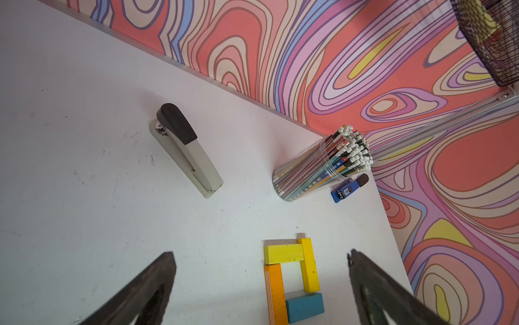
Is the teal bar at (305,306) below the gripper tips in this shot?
Yes
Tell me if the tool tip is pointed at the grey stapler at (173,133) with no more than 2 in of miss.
No
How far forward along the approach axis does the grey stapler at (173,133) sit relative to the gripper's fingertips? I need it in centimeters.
19.3 cm
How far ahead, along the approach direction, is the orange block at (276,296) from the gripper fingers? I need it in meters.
0.111 m
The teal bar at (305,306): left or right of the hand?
Right
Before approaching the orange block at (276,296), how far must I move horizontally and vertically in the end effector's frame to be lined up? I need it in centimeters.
Right by 2.6 cm, down by 23.6 cm
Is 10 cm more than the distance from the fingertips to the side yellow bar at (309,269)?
No
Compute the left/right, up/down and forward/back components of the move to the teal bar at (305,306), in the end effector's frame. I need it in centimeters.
Right by 7.9 cm, down by 27.1 cm, forward by 11.4 cm
